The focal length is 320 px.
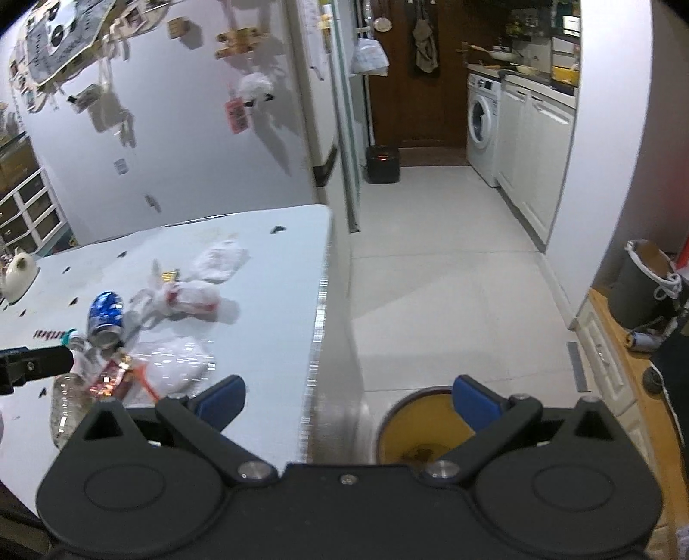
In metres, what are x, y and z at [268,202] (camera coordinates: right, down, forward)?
(-0.262, -0.300, 0.949)

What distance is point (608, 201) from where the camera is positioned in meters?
0.849

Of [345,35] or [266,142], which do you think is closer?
[266,142]

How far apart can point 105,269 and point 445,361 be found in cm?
116.2

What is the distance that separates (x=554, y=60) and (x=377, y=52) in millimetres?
1270

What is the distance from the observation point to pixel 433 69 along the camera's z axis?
2151 millimetres

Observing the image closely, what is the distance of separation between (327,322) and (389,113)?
8.794 feet

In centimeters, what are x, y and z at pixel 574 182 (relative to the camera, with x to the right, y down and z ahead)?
(95.0, -49.4, 106.1)

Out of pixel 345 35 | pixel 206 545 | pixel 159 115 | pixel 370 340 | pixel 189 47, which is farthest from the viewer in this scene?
pixel 345 35

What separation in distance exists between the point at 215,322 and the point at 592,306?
51.36 inches

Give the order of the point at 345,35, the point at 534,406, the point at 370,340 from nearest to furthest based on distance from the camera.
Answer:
1. the point at 534,406
2. the point at 370,340
3. the point at 345,35

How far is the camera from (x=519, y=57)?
1.776 m

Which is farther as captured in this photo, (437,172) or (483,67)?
(437,172)

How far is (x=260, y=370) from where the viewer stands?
1.211 ft

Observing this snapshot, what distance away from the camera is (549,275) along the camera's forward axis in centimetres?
138.6

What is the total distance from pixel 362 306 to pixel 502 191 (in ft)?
4.780

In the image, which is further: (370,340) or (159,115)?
(370,340)

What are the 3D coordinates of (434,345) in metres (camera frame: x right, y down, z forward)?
(0.329, 0.187, 1.251)

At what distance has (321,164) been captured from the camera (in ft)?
2.957

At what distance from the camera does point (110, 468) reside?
0.045 metres

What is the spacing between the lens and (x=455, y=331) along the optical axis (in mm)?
1289

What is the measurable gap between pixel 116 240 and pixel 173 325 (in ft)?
1.576

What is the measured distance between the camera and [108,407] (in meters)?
0.069
